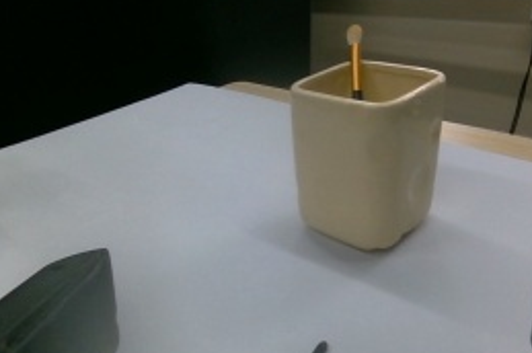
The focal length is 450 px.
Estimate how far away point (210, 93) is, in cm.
66.2
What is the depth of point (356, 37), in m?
0.325
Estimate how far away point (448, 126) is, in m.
0.547
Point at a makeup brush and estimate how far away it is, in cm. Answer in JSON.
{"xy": [354, 33], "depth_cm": 32.6}
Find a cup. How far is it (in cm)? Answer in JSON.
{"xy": [366, 138], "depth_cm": 26.4}
